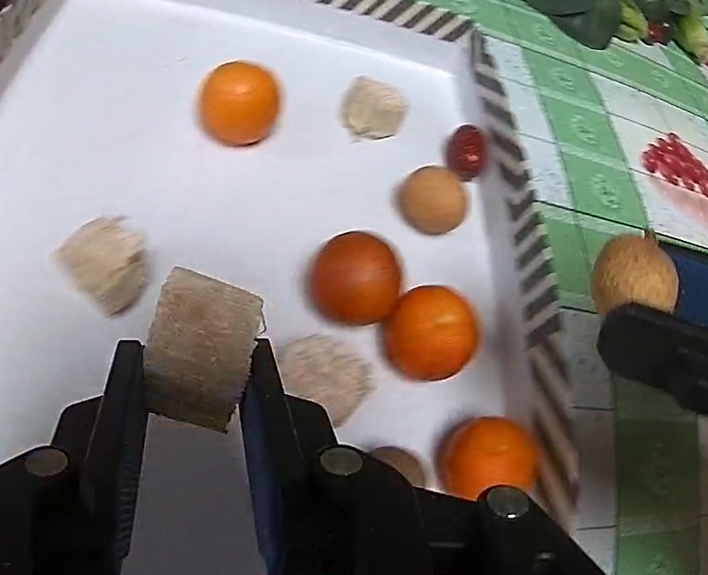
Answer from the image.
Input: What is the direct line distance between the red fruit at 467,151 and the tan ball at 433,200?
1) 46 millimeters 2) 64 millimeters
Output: 1
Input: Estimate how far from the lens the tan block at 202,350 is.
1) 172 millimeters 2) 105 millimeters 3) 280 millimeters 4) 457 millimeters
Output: 2
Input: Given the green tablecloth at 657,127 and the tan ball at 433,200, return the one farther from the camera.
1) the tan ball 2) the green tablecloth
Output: 2
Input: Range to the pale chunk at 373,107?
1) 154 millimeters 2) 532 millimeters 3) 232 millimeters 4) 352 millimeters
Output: 3
